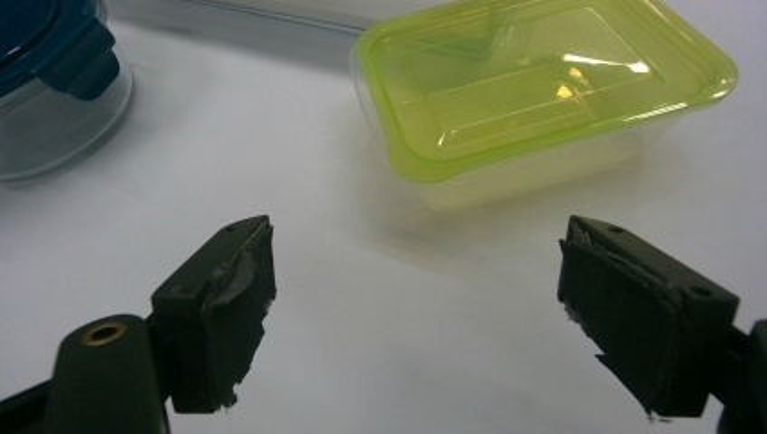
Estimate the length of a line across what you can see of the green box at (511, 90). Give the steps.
Physical size ≈ 14.9 cm
Opposite edges: (370, 129), (705, 39)
Apparent size = √((705 − 370)² + (129 − 39)²) = 347 px
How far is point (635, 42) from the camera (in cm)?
19.3
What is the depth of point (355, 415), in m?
0.159
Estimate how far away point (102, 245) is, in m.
0.219
